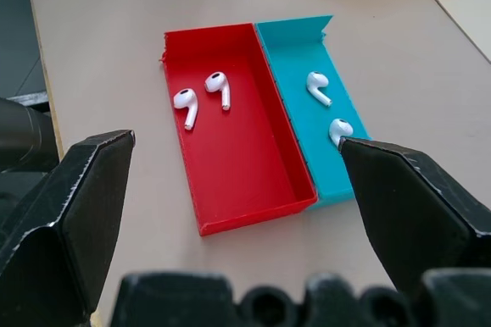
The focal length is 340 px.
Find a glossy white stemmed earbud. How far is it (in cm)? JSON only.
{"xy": [184, 98], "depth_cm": 25.7}
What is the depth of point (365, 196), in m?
0.089
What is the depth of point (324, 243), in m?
0.224
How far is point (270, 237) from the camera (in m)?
0.223
